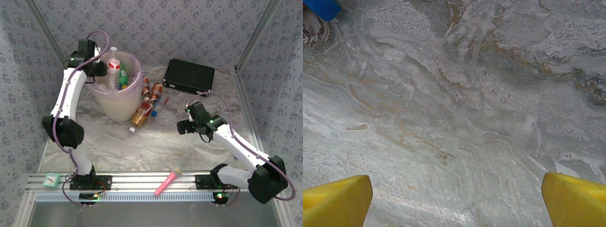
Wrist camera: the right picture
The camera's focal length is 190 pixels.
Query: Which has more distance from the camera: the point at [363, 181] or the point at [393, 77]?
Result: point at [393, 77]
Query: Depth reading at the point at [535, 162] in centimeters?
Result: 19.9
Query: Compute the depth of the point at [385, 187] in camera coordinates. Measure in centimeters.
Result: 20.2
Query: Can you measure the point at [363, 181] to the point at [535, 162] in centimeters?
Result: 17.3
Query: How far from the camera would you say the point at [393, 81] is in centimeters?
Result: 21.0
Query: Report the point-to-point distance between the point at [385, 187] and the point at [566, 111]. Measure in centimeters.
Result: 21.7
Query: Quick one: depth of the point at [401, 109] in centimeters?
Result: 20.7
